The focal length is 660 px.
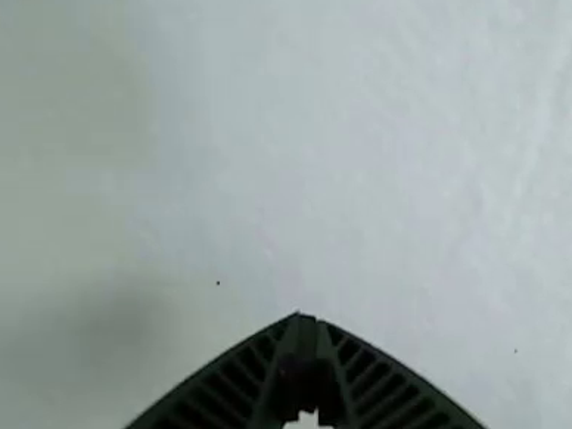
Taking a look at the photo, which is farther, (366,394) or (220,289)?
(220,289)

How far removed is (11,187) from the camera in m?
0.18

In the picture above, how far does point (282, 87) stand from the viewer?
16.2 centimetres

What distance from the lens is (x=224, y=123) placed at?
0.548 feet

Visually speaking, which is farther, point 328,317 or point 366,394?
point 328,317

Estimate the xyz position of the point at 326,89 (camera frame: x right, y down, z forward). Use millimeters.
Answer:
(10, -30, 161)

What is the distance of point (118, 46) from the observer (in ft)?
0.54

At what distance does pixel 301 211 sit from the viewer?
0.17m

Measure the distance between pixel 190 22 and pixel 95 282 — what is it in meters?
0.07

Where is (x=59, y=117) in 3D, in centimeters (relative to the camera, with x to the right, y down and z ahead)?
(-5.5, -2.4, 17.1)

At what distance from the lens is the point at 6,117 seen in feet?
0.57

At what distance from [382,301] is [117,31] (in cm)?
9.5

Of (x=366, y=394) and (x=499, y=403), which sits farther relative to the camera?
(x=499, y=403)

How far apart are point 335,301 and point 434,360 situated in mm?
34

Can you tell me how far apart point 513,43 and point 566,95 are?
0.02m

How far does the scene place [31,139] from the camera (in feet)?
0.57

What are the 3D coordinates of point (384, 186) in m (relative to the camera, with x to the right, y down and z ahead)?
(0.025, -0.007, 0.169)

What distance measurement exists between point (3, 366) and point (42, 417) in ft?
0.07

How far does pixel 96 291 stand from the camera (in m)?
0.19

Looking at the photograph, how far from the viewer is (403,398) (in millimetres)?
104
